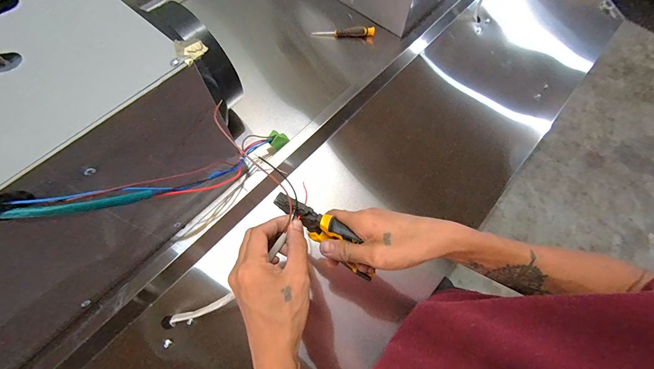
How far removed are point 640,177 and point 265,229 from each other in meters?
2.405

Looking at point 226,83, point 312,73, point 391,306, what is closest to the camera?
point 226,83

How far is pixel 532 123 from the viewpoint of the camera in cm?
214.9

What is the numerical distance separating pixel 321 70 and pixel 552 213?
1.534 metres

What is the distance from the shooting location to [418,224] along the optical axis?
304 mm

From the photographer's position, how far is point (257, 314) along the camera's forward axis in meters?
0.267

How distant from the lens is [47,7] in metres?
0.293

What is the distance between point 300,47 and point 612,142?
211.9 centimetres

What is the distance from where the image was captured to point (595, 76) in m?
1.945

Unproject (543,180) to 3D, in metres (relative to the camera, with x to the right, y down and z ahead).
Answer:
(1.256, -0.021, 1.674)

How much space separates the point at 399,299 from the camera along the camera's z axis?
0.711 m

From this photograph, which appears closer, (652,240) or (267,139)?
(267,139)

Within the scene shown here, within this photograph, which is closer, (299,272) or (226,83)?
(299,272)

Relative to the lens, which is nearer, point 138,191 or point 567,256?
point 138,191

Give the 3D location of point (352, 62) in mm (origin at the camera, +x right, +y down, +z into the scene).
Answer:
(70, -335, 793)

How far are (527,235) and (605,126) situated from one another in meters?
1.045

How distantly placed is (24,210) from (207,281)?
302mm

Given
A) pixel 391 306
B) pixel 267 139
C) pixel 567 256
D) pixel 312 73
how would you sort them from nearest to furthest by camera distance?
pixel 567 256, pixel 267 139, pixel 391 306, pixel 312 73

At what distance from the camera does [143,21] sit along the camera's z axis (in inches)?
11.25

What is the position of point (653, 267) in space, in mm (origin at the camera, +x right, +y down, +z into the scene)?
(1723, 435, 1525)

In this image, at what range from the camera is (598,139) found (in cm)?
180.8

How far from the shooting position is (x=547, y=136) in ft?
5.865

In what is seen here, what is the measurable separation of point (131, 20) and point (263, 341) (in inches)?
13.23
